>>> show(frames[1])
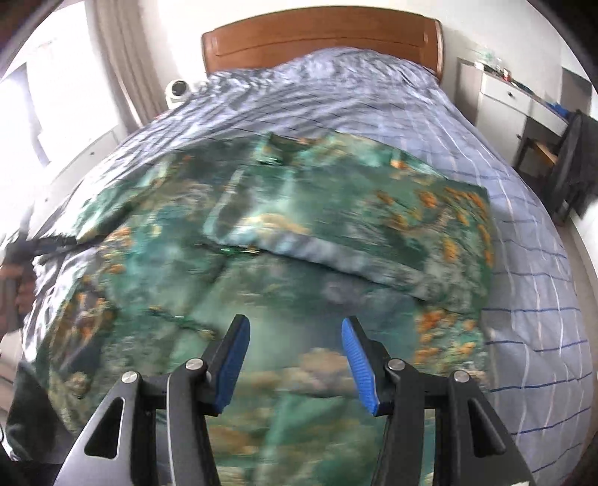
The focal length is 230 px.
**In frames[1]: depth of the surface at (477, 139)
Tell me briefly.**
The surface at (477, 139) sits 443 mm from the camera.

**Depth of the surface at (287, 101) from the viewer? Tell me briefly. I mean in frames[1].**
The depth at the surface at (287, 101) is 731 mm.

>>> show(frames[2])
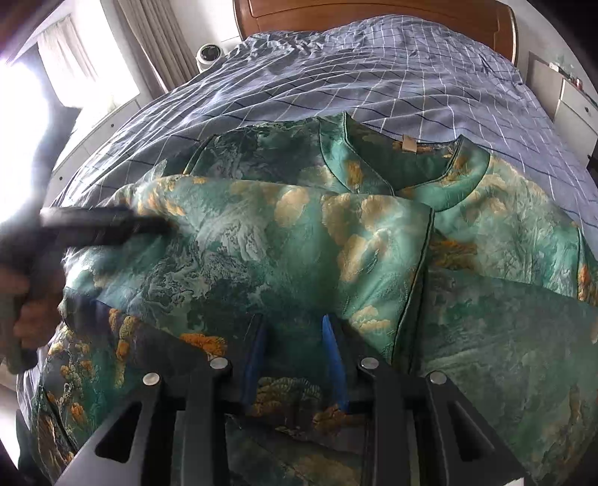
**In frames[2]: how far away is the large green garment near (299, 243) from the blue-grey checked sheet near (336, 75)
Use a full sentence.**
The 3D distance between the blue-grey checked sheet near (336, 75) and the large green garment near (299, 243) comes to 505 mm.

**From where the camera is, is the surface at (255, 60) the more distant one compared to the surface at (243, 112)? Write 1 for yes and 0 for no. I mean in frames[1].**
1

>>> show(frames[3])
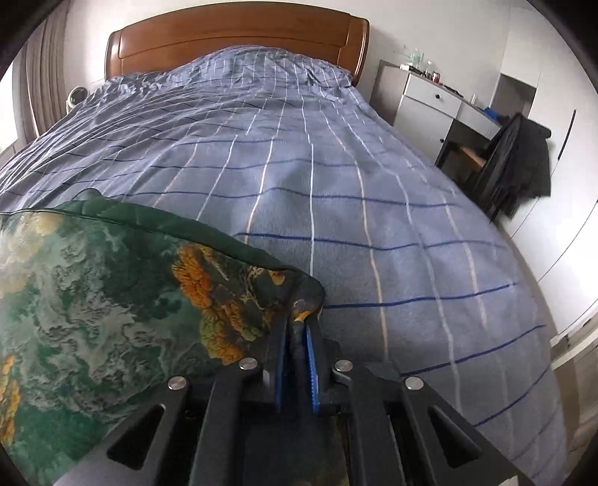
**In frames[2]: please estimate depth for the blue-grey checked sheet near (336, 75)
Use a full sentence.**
The blue-grey checked sheet near (336, 75) is at a depth of 404 mm.

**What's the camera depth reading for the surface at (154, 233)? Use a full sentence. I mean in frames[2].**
Relative to the camera, the surface at (154, 233) sits at a depth of 165 mm.

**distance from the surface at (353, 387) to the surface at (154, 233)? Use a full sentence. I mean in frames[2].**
A string stretched from the surface at (353, 387) to the surface at (154, 233) would measure 179 mm.

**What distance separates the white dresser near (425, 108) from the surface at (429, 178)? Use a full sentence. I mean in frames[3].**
The distance of the white dresser near (425, 108) from the surface at (429, 178) is about 1265 mm.

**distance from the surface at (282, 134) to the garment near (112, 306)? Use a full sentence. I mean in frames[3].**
The Euclidean distance from the surface at (282, 134) to the garment near (112, 306) measures 346 mm.

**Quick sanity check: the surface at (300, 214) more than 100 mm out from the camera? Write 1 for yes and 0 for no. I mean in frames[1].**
1

